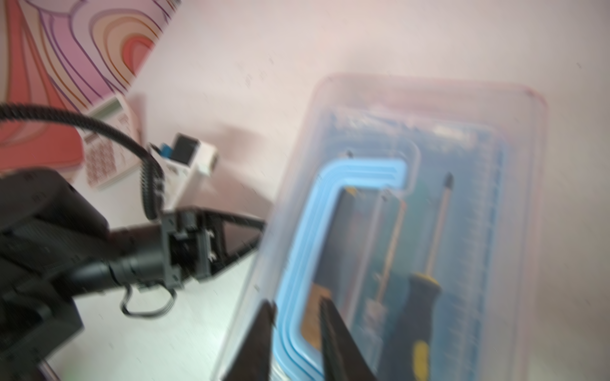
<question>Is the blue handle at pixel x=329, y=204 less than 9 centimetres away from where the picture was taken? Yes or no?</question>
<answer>no</answer>
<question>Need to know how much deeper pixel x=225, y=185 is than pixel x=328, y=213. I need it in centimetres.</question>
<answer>17.0</answer>
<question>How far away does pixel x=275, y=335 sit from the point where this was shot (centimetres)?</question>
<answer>12.3</answer>
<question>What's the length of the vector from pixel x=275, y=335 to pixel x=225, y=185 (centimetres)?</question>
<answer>22.9</answer>
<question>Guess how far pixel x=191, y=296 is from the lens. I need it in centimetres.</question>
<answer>27.8</answer>
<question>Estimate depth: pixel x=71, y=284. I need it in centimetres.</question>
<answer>19.3</answer>
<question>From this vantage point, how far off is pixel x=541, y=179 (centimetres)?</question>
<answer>20.3</answer>
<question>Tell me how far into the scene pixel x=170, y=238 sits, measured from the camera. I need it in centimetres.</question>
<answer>19.1</answer>
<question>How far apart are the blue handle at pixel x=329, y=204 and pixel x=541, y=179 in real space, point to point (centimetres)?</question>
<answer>21.9</answer>
